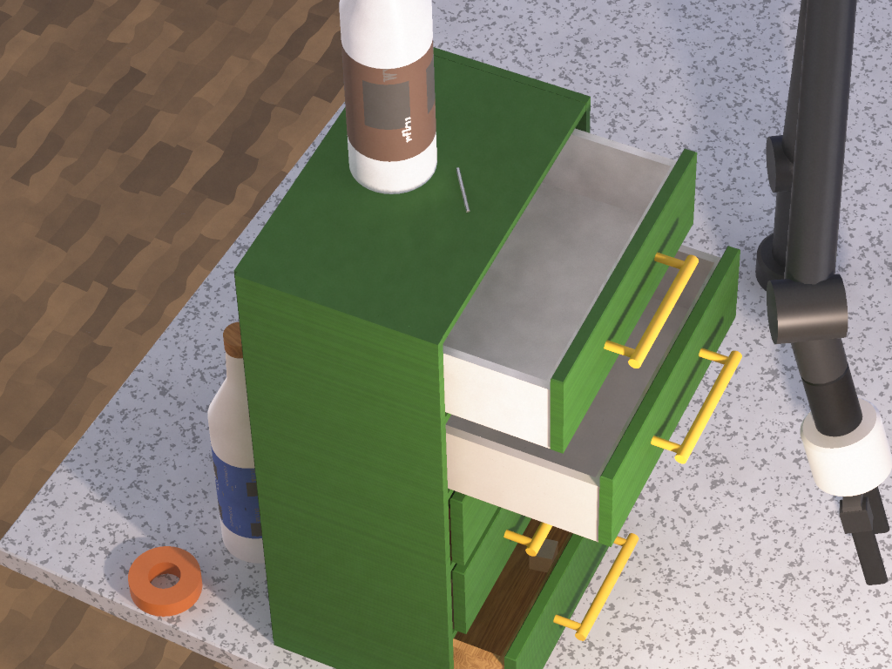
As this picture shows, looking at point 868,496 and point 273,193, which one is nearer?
point 868,496

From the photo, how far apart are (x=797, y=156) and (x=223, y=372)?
74.0 centimetres

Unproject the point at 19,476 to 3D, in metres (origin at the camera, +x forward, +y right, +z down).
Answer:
(4.183, -0.549, 0.182)

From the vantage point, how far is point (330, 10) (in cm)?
473.5

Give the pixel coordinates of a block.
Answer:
(544, 556)

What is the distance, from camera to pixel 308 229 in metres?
2.752

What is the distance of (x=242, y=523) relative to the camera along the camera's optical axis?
314.3cm

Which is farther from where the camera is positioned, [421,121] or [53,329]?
[53,329]

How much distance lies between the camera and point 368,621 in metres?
3.019

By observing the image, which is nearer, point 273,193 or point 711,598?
point 711,598

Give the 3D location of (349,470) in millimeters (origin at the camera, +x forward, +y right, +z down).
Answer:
(2853, -84, 120)

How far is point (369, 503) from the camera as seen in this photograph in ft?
9.434

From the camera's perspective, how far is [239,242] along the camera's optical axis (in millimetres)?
3466

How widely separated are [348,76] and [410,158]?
0.323 ft

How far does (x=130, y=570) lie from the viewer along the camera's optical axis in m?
3.163

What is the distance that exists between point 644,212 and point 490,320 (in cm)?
18.3

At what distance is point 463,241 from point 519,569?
0.526m

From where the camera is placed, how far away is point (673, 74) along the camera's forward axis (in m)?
3.617
